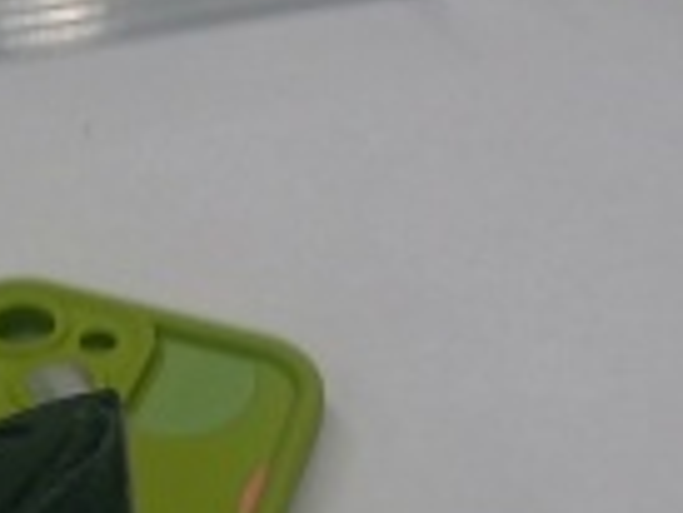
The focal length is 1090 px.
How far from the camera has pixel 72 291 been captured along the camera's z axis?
8.87 inches

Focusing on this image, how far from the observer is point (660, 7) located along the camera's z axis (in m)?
0.425

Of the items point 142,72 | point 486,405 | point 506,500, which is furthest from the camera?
point 142,72

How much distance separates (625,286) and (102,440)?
8.20 inches

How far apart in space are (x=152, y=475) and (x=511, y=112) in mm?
190

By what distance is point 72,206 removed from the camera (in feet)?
0.892

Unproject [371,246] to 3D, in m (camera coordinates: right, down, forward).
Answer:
(0.008, -0.002, 0.275)

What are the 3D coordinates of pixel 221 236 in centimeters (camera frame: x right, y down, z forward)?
(-2.8, -0.4, 27.0)

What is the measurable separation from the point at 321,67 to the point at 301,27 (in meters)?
0.026

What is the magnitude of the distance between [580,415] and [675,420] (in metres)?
0.023

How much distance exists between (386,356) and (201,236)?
57mm

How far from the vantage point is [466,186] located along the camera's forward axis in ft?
0.996

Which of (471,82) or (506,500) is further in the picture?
(471,82)

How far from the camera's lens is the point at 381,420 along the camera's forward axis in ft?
0.743

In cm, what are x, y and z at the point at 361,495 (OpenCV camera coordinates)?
(0.4, 4.7, 20.9)

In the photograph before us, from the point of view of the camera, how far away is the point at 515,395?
0.782 feet

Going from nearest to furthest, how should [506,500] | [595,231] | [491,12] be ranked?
[506,500] < [595,231] < [491,12]

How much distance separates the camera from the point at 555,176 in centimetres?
31.4

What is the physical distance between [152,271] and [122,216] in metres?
0.021

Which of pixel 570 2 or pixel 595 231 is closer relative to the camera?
pixel 595 231

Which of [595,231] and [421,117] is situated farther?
[421,117]

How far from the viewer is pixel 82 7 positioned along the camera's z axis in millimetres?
348

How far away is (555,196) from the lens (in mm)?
306
